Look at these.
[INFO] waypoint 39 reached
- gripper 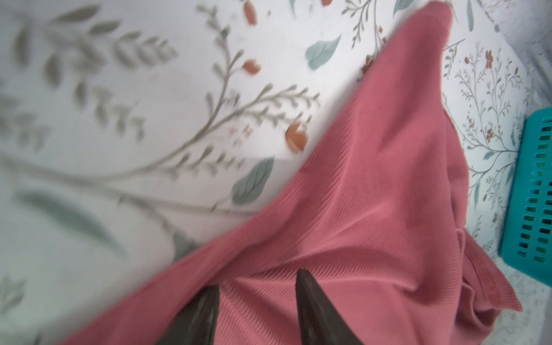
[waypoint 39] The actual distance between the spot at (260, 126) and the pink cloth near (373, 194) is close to 9.7 cm.
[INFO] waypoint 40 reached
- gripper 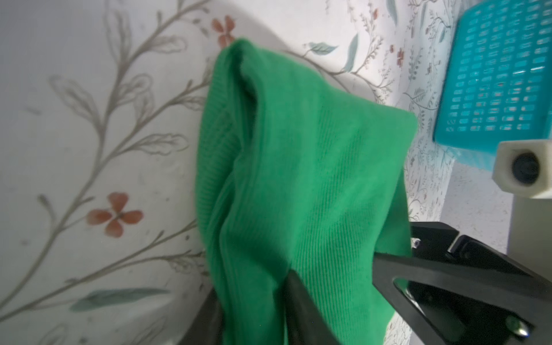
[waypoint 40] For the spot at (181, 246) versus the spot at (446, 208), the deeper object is the spot at (446, 208).
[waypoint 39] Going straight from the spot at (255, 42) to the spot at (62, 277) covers 12.5 cm.
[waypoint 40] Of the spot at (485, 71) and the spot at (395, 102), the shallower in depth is the spot at (395, 102).
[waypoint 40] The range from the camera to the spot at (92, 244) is 6.1 cm.
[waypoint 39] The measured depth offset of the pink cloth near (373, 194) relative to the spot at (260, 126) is 3.7 cm.
